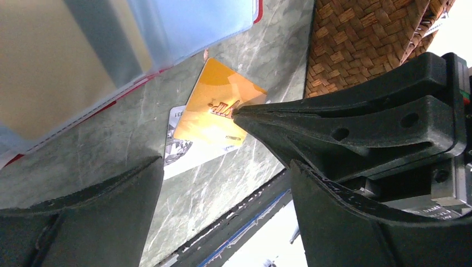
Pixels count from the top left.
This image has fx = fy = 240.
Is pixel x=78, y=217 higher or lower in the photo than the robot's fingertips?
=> lower
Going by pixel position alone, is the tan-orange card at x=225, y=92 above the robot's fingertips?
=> yep
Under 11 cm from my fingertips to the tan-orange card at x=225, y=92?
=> yep
